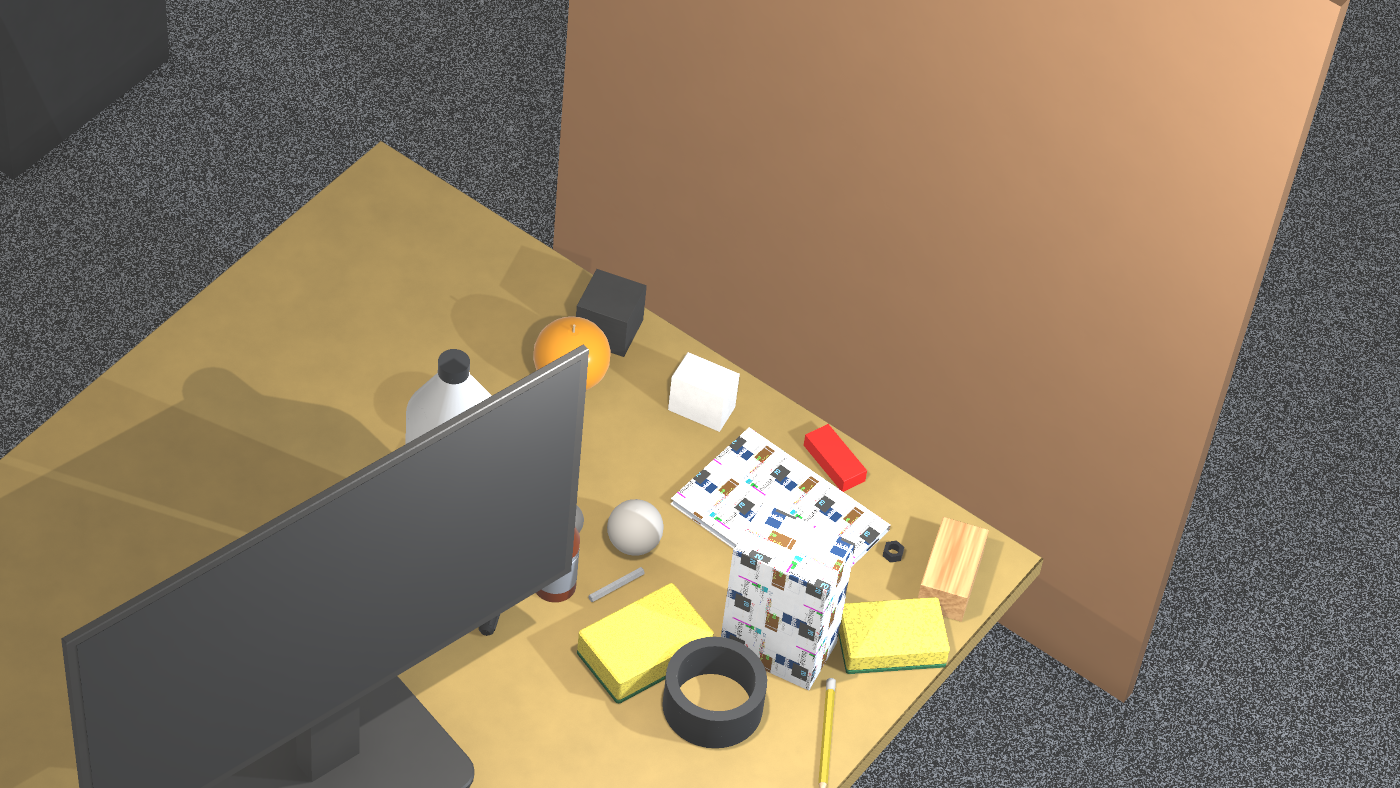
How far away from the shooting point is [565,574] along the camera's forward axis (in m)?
3.225

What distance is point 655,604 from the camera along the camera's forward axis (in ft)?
10.869

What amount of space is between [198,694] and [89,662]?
169 mm

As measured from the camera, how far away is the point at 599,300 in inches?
139.08

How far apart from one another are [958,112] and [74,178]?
143.8 centimetres

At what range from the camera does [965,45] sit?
3578mm

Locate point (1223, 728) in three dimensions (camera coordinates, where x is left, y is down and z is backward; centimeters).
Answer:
(-64.2, 41.0, -411.7)

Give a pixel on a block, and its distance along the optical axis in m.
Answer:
[835, 458], 3.471 m

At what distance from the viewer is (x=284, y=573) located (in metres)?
2.881

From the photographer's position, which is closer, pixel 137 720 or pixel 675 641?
pixel 137 720

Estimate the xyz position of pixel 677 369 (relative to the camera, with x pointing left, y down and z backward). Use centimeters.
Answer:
(2.3, -2.5, -348.1)

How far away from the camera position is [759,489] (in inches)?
135.79

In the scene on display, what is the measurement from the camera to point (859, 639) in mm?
3314

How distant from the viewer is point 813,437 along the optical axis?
3.487 meters

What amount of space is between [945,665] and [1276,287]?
4.675ft

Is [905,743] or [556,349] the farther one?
[905,743]

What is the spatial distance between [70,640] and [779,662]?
81.9 centimetres

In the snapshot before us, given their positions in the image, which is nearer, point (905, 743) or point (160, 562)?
point (160, 562)
